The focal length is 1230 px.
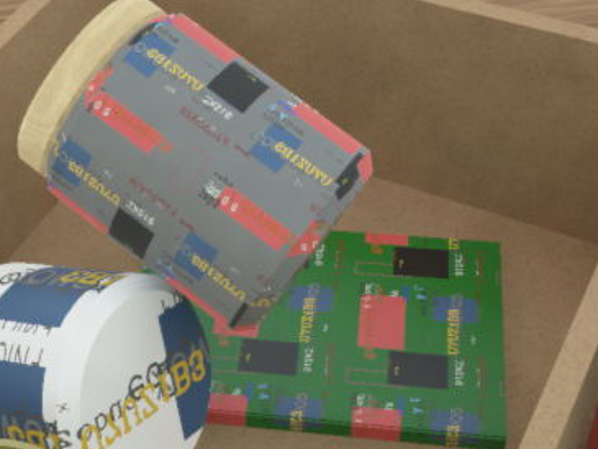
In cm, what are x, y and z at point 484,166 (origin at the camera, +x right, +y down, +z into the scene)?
(9.2, -2.9, 63.3)

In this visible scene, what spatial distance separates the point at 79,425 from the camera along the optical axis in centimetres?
44.0

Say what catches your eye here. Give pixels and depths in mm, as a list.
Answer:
- book (374, 346): 573 mm
- jar (190, 158): 440 mm

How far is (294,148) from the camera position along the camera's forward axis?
447mm

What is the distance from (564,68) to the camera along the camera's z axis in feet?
1.886

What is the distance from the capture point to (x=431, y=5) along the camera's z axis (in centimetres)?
58.3

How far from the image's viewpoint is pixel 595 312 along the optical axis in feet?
1.465

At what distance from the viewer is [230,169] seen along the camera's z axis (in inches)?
17.31

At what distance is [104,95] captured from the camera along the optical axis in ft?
1.448

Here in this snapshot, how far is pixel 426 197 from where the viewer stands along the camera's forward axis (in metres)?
0.659
